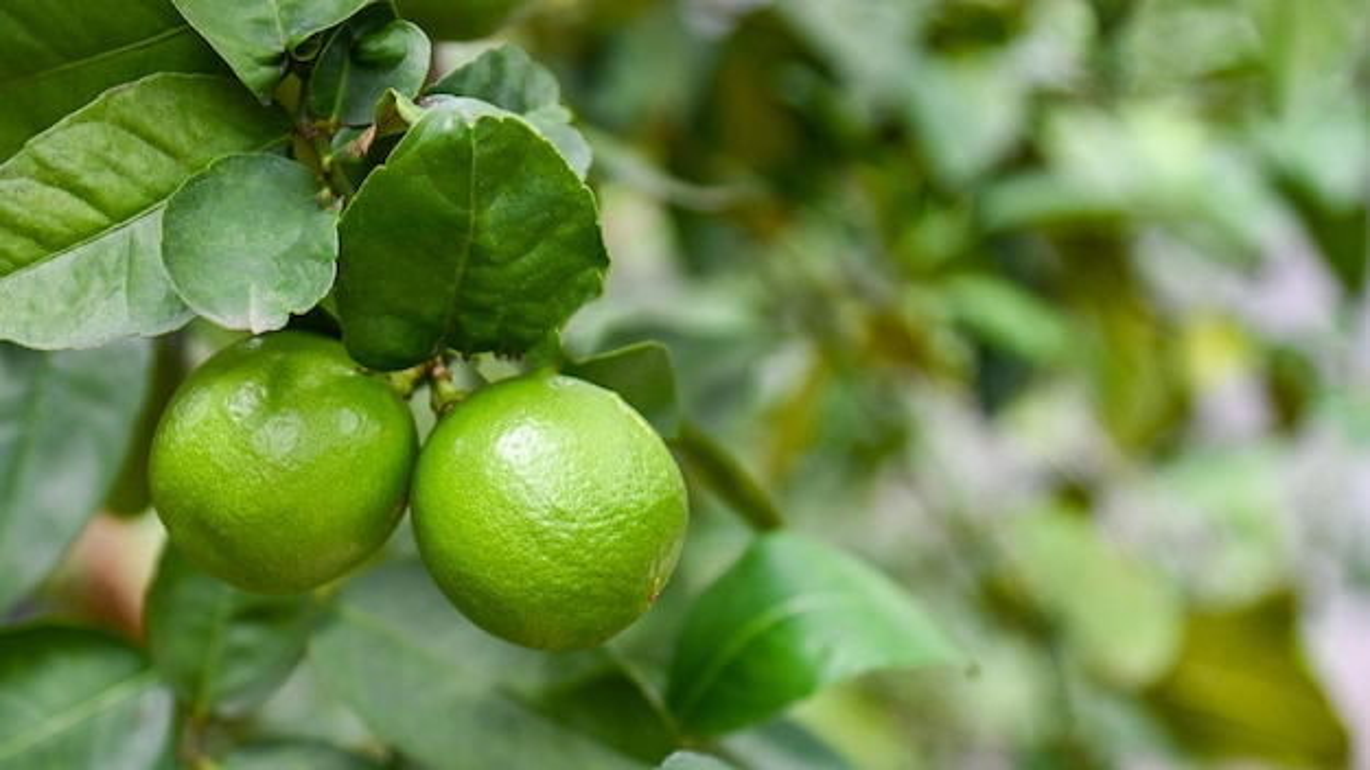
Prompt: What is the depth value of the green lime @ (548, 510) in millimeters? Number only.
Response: 378

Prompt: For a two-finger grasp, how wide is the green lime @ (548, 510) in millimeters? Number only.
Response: 48

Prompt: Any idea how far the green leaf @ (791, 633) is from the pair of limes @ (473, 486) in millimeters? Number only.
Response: 145

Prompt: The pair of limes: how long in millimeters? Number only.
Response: 94

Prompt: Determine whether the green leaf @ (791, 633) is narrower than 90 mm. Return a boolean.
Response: true

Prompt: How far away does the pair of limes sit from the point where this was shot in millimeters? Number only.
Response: 377

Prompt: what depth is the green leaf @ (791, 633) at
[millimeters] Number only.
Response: 502

